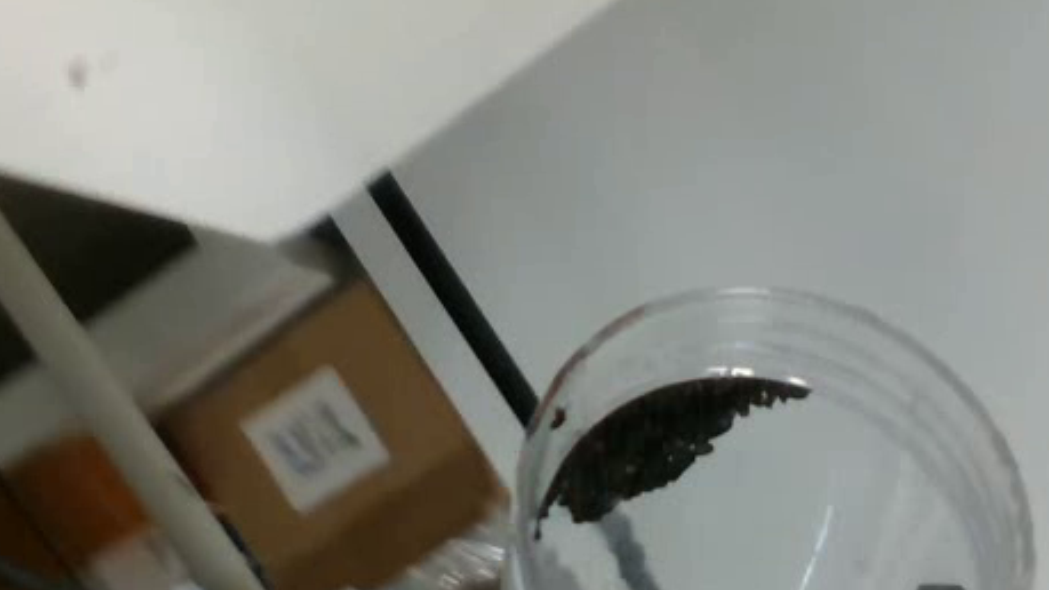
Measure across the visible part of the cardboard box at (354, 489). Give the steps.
Physical size: about 22.4 cm
Opposite edges: (259, 349), (406, 565)
Size in the image = sqrt((406 - 259)^2 + (565 - 349)^2) = 261 px
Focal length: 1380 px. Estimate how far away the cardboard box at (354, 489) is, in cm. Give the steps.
Distance from the camera = focal length * physical size / size in the image = 1380 * 22.4 / 261 = 118.4 cm
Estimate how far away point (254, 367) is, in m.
1.189
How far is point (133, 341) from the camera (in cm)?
109.0
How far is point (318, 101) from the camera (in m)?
0.554
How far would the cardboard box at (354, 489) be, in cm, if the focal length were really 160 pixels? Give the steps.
Distance from the camera = focal length * physical size / size in the image = 160 * 22.4 / 261 = 13.7 cm
